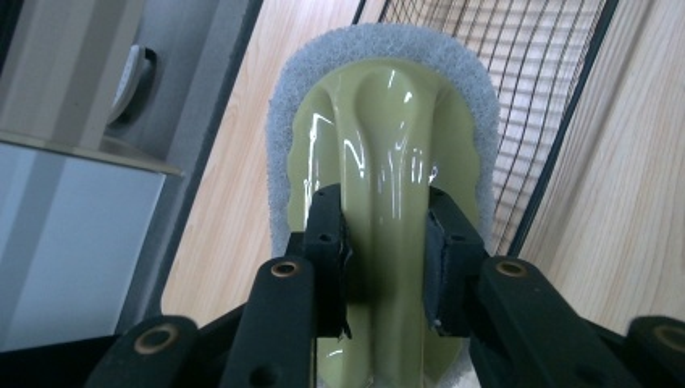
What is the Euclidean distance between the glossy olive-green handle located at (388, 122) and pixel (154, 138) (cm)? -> ~181.5 centimeters
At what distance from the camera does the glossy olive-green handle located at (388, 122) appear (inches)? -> ~3.5 inches
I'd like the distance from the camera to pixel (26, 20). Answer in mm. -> ~984 millimeters
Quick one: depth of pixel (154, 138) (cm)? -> ~164.6 centimeters
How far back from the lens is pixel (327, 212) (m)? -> ~0.087 meters
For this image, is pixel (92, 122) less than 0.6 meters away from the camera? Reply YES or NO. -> NO
